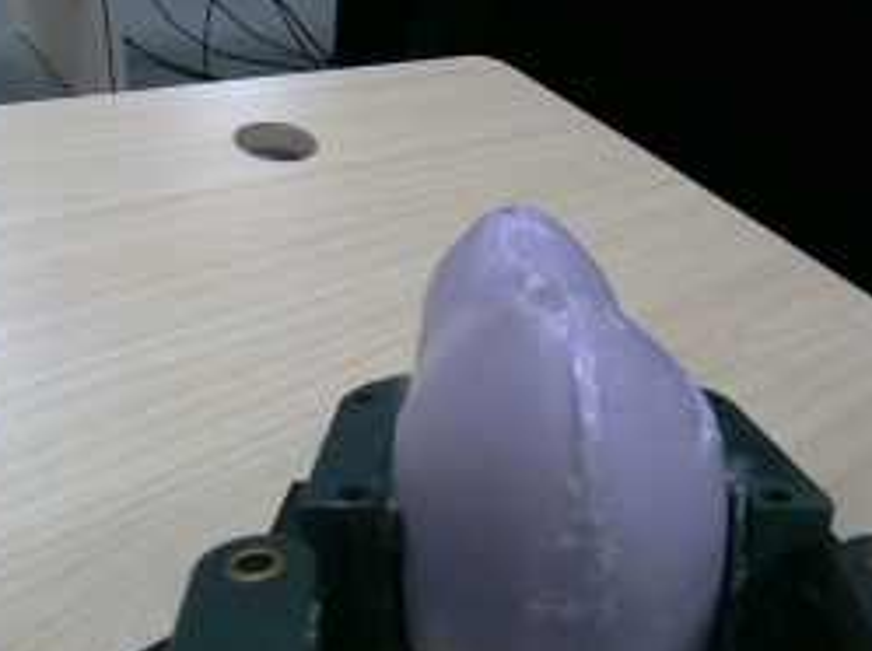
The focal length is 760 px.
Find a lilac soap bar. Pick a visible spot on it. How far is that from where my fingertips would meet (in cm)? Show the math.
Where the fingertips would meet: pixel (533, 435), depth ≈ 11.4 cm
Lilac soap bar: pixel (558, 470), depth ≈ 6.3 cm
Forward = object depth - fingertip depth = 6.3 - 11.4 = -5.1 cm
Right of the fingertips ≈ -0.2 cm
Down from the fingertips ≈ 0.0 cm
Distance = sqrt(forward^2 + right^2 + down^2) = sqrt((-5.1)^2 + (-0.2)^2 + 0.0^2) = 5.1 cm
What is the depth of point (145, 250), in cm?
36.8
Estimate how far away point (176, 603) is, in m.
0.24
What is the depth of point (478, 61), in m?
0.66
